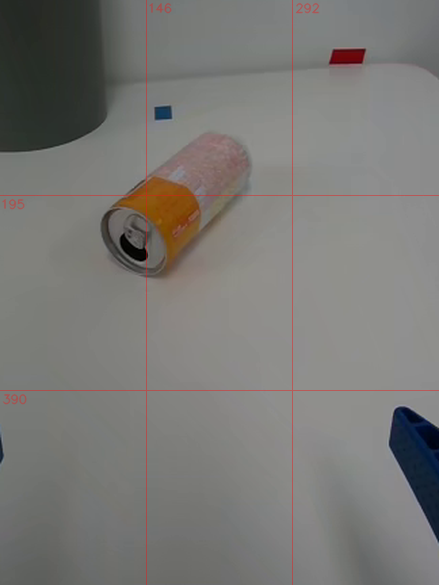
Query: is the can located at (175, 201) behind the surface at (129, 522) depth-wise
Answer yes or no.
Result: yes
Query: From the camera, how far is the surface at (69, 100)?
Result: about 49.7 centimetres
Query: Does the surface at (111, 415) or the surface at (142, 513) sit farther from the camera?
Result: the surface at (111, 415)
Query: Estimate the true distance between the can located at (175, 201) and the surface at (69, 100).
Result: about 22.5 centimetres
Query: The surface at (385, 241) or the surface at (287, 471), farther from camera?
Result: the surface at (385, 241)
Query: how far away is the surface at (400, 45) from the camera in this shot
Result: about 66.6 centimetres
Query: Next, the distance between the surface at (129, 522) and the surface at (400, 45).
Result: about 65.4 centimetres
